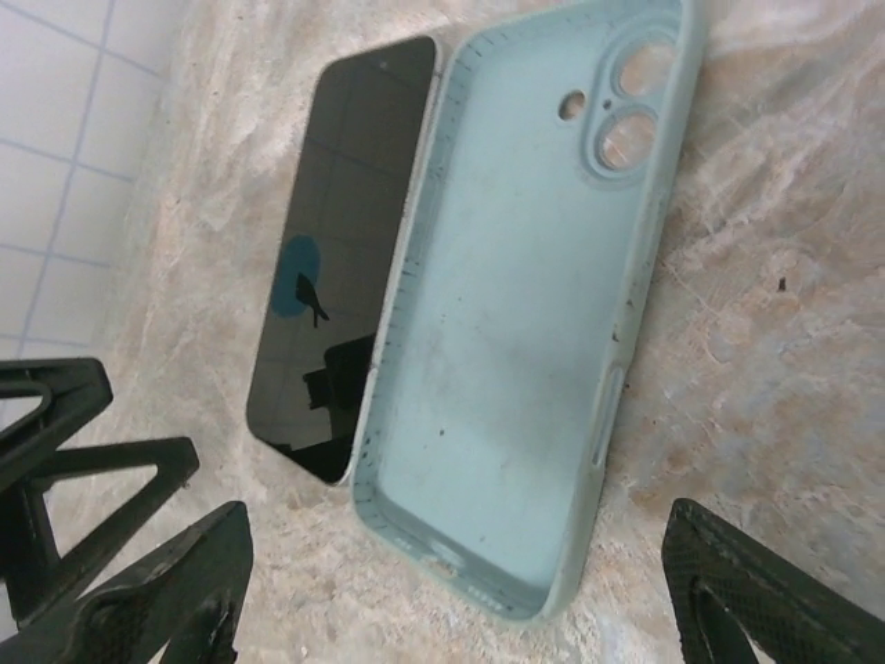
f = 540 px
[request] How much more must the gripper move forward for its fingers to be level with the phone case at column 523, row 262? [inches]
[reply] roughly 2.7 inches
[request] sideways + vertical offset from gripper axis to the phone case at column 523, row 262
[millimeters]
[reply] right by 17 millimeters and up by 26 millimeters
